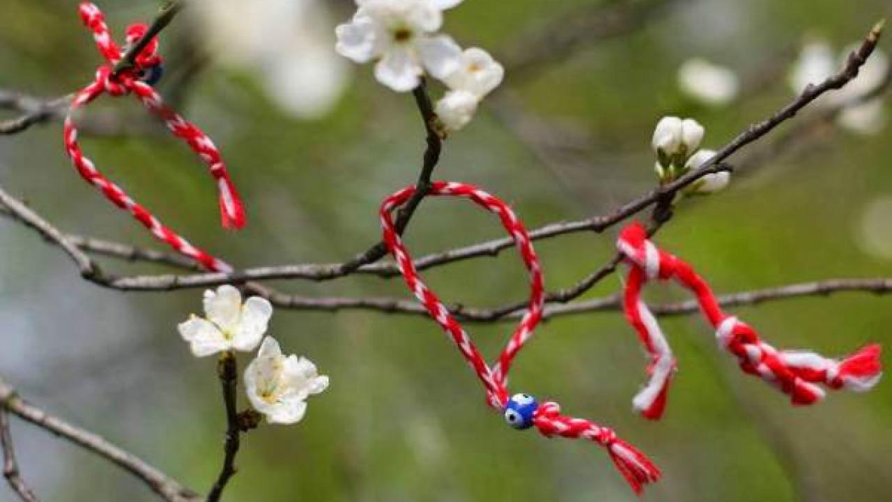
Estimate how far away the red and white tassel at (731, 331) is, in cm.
140.6
